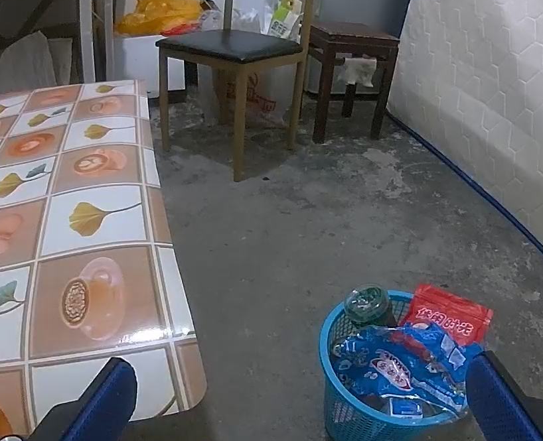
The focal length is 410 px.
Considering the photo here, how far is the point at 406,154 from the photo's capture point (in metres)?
1.584

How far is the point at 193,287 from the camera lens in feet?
3.056

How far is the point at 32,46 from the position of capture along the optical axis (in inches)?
53.02

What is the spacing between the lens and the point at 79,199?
36.1 centimetres

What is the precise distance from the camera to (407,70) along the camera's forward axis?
1.729 metres

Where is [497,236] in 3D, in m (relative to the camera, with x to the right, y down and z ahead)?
(0.725, 0.043, 1.181)

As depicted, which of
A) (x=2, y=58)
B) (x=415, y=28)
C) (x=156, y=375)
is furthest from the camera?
(x=415, y=28)

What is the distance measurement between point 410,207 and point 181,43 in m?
0.918

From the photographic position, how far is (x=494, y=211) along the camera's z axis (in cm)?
129.7

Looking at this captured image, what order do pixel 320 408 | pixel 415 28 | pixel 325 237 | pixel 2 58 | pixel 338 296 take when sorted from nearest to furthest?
1. pixel 320 408
2. pixel 338 296
3. pixel 325 237
4. pixel 2 58
5. pixel 415 28

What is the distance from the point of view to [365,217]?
1.201 m

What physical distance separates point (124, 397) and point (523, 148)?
1.422 m

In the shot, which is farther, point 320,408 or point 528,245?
point 528,245

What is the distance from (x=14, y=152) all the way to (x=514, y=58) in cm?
144.3

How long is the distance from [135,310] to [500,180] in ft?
4.515

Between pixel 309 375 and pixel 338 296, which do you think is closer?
pixel 309 375

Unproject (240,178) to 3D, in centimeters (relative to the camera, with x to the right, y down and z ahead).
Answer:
(-10.0, -13.8, 132.6)

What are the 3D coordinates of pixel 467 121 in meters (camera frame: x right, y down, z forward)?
(0.739, -0.391, 1.409)

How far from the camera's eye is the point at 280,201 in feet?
4.059

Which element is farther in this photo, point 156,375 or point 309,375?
point 309,375

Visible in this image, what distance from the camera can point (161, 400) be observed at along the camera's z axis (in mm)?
224

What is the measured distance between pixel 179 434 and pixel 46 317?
1.615ft

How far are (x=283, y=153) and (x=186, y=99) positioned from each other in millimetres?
684
